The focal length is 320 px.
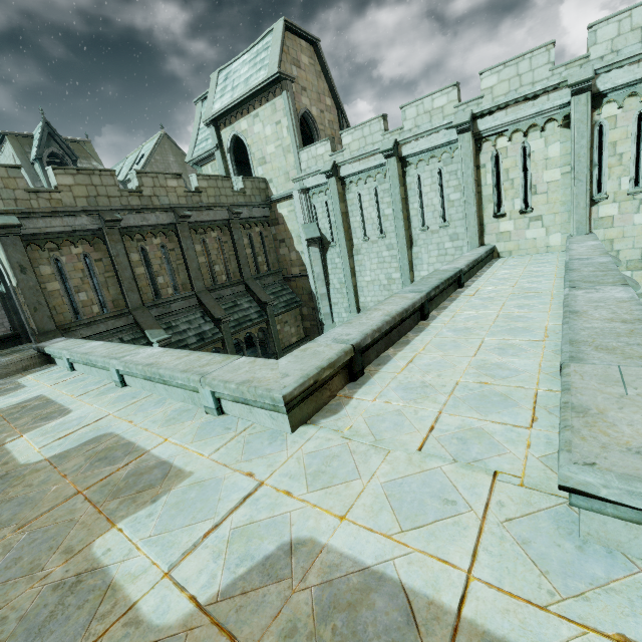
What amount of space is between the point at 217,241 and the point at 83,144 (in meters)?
30.2

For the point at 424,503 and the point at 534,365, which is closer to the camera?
the point at 424,503

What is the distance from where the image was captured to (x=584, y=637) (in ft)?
5.21

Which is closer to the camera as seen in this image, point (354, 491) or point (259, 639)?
point (259, 639)

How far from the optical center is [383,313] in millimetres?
6020

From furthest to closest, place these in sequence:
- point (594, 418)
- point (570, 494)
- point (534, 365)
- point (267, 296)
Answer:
point (267, 296)
point (534, 365)
point (594, 418)
point (570, 494)

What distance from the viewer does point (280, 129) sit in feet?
60.0

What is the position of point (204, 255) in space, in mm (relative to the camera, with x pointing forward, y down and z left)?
(16844, -3448, 6132)

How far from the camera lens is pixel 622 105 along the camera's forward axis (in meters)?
10.6

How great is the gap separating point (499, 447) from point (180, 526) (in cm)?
291

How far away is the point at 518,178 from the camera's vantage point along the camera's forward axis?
12.8m

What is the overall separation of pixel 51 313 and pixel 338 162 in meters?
14.2

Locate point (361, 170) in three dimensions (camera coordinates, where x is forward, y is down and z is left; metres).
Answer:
(16.16, -7.60, -2.04)

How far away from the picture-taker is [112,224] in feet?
42.8

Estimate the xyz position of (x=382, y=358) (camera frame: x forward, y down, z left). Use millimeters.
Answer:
(5438, 637, -1045)

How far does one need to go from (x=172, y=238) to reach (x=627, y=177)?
721 inches

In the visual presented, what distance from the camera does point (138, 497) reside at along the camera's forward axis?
3225mm

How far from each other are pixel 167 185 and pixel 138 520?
15686 mm

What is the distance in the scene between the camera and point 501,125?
40.9 feet

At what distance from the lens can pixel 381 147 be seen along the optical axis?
14664 millimetres

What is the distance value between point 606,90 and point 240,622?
16168 mm

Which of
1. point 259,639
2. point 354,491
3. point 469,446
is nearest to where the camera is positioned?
point 259,639

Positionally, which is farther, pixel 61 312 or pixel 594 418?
pixel 61 312
